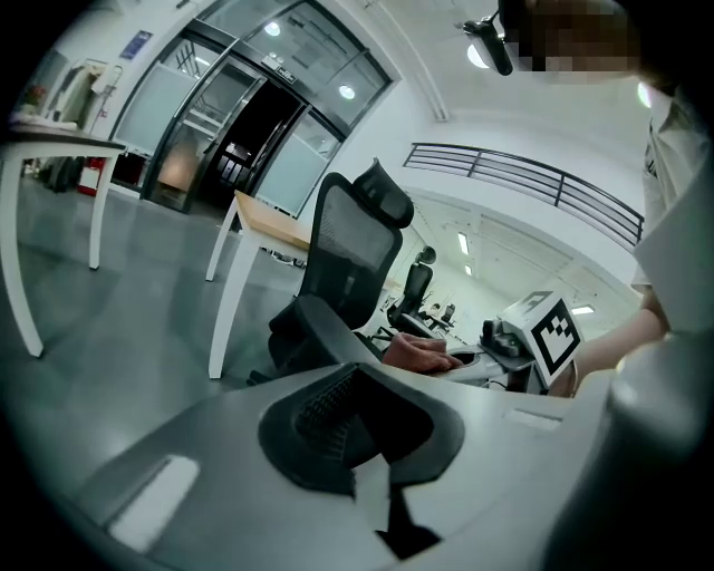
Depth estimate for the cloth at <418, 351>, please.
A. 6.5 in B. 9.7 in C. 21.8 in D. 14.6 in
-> A.
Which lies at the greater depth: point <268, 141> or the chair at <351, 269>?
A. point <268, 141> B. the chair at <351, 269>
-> A.
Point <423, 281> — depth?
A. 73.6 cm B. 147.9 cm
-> B.
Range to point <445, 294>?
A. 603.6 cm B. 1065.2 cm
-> A.
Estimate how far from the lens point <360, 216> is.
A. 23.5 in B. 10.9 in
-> A.
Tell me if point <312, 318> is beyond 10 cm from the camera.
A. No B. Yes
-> B.
